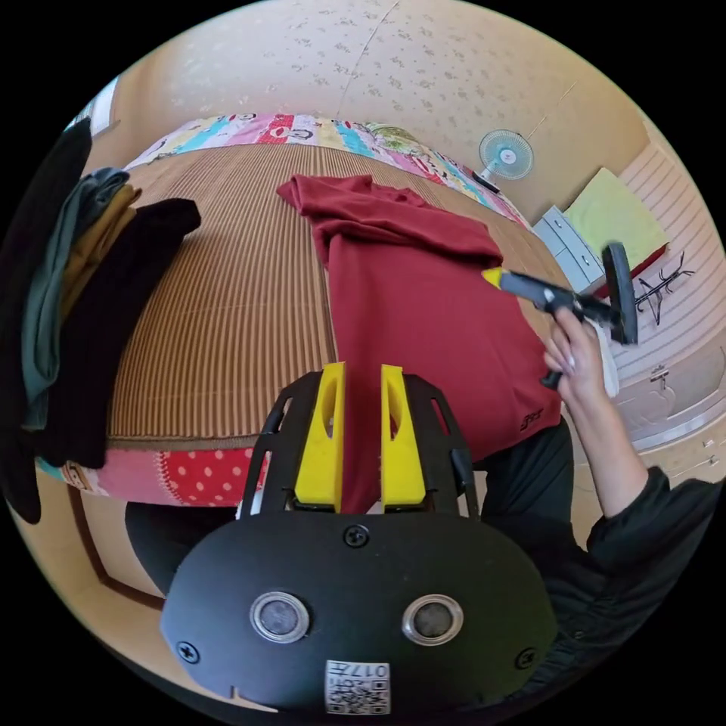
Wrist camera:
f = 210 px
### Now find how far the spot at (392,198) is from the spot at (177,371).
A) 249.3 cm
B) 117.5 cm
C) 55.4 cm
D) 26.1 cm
C

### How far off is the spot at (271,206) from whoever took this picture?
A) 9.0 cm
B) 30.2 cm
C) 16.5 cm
B

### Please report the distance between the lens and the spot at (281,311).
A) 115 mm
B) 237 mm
B

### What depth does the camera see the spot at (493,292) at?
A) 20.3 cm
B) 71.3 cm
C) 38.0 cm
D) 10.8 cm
C

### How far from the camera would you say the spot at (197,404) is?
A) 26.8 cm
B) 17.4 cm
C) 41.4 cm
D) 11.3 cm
B

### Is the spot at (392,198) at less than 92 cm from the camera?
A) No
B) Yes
B

